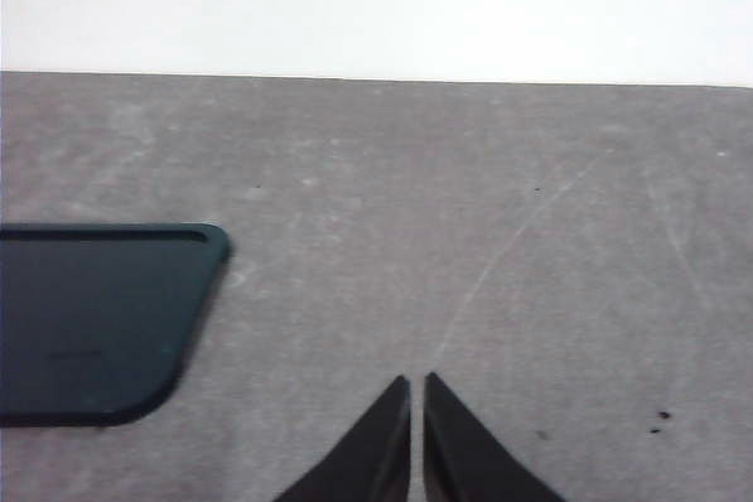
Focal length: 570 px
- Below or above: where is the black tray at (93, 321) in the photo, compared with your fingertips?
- Above
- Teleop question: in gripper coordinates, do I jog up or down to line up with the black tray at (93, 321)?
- Down
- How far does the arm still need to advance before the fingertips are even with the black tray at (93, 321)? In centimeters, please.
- 16.8 cm
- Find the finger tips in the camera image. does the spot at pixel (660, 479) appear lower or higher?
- Lower
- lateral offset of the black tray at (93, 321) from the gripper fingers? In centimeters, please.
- Left 17.1 cm
